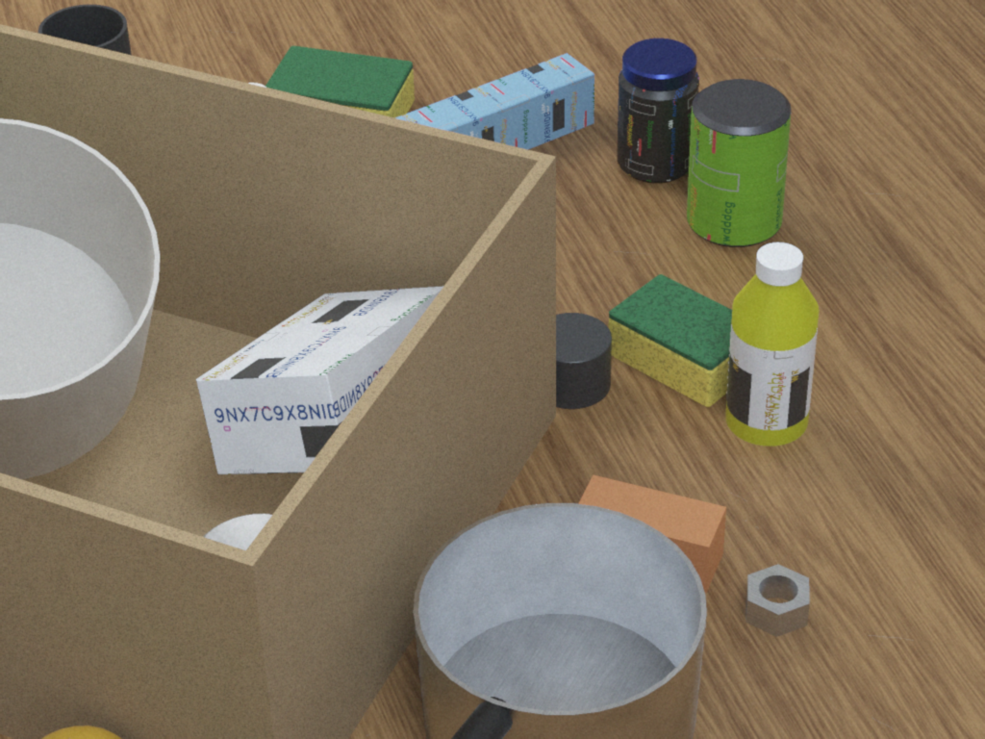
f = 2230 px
Estimate how far the can at (738, 162) lies from the bottle at (771, 350) in the physical scene.
A. 0.22 meters
B. 0.14 meters
A.
From where the camera stands, is the jar at (656, 110) or the bottle at (771, 350) closer?
A. the bottle
B. the jar
A.
Guess how far the can at (738, 162) is from the lens.
A. 1.66 meters
B. 3.10 meters
C. 0.89 meters
A.
Estimate how far the cylinder at (582, 360) lies from the jar at (656, 110) in the physical scene.
A. 0.27 meters
B. 0.07 meters
C. 0.14 meters
A.
